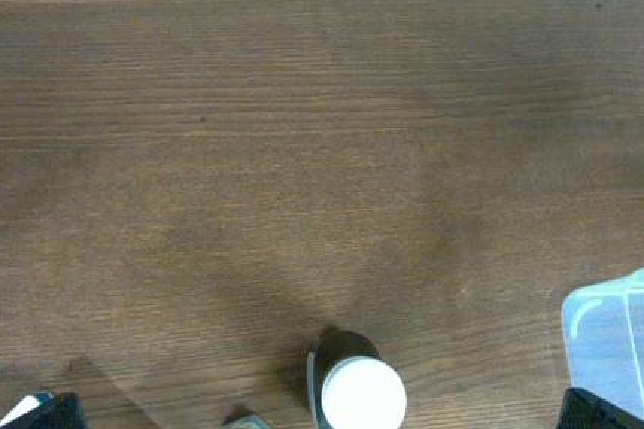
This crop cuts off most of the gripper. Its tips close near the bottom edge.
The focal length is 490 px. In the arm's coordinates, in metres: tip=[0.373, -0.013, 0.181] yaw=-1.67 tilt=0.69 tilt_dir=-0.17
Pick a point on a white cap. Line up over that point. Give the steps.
White cap: at (362, 388)
Where the gripper would land: (303, 381)
Gap right in the picture: about 0.020 m
Gap up in the picture: about 0.002 m
Picture right, in the arm's axes = (cos(yaw), sin(yaw)) = (cos(-1.67), sin(-1.67)) = (-0.099, -0.995)
Picture up, in the arm's axes = (-sin(yaw), cos(yaw)) = (0.995, -0.099)
Move = gap right * picture right + gap up * picture up = 0.020 * (-0.099, -0.995) + 0.002 * (0.995, -0.099) = (0.000, -0.020) m
Goal = tip + move = (0.373, -0.013) + (0.000, -0.020) = (0.373, -0.033) m
Length of the move = sqrt(0.000^2 + (-0.020)^2) = 0.02000 m
Lined up to begin with (within 0.02 m)? 0.02000 >= 0.02, so no
